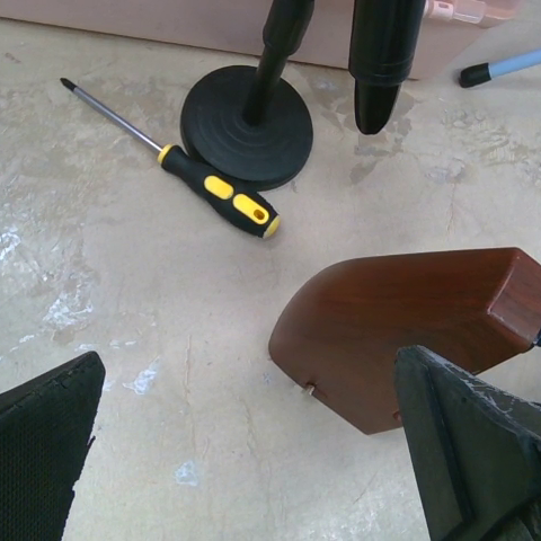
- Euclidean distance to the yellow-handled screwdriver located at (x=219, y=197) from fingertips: 9 inches.
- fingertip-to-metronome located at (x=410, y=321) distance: 4 inches.
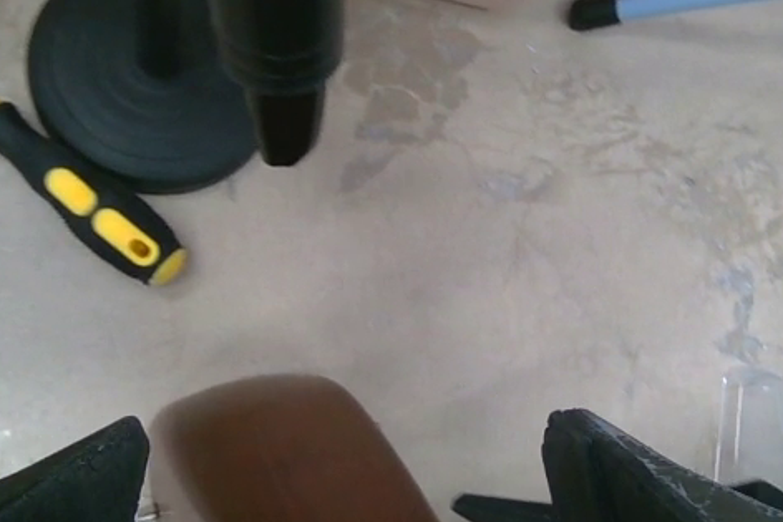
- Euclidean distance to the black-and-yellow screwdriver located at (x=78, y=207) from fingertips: 8 inches.
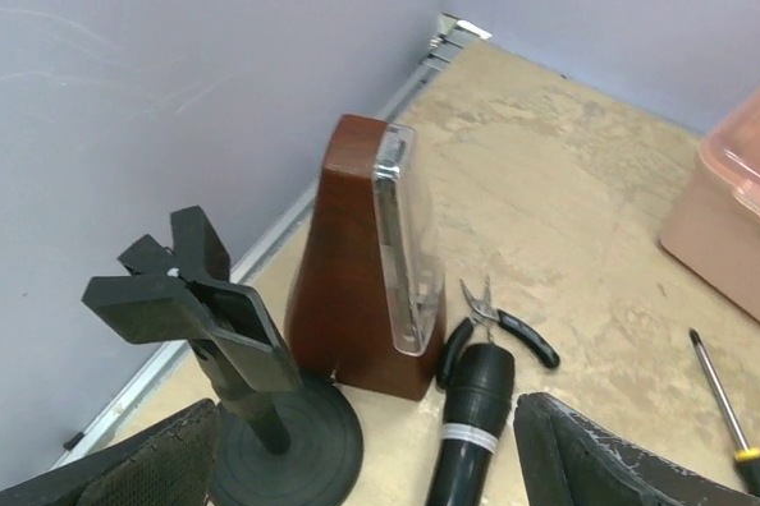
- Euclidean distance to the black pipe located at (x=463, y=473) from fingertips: 8 inches.
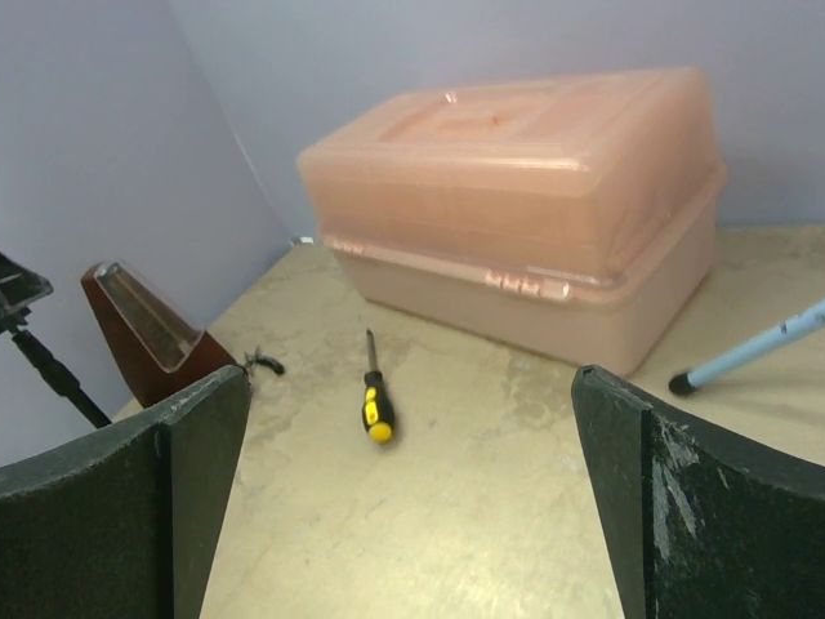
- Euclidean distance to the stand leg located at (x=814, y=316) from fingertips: 12 inches.
